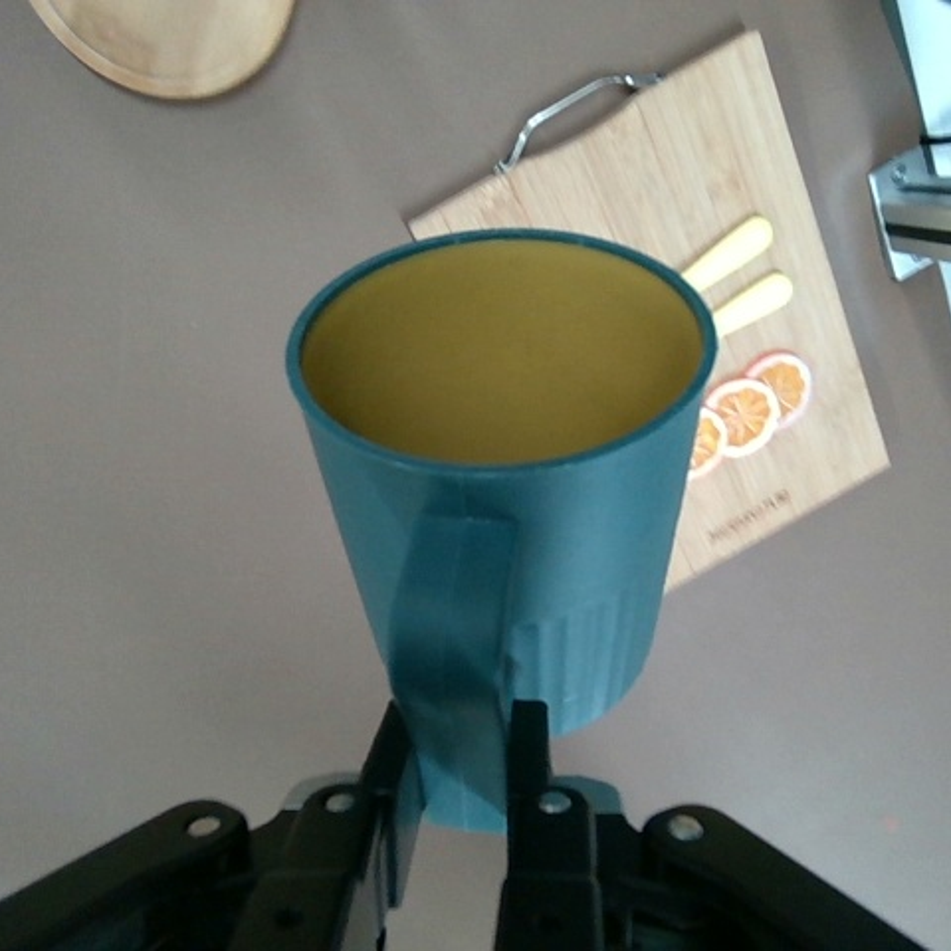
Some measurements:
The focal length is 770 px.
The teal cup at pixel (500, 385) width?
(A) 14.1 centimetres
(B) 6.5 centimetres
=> (B) 6.5 centimetres
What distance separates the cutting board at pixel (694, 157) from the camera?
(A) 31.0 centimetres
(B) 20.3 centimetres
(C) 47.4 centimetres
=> (C) 47.4 centimetres
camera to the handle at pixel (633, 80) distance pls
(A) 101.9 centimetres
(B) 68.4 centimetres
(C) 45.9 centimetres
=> (C) 45.9 centimetres
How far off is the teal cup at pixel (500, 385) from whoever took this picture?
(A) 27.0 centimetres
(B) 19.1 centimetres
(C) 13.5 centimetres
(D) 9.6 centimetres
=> (B) 19.1 centimetres
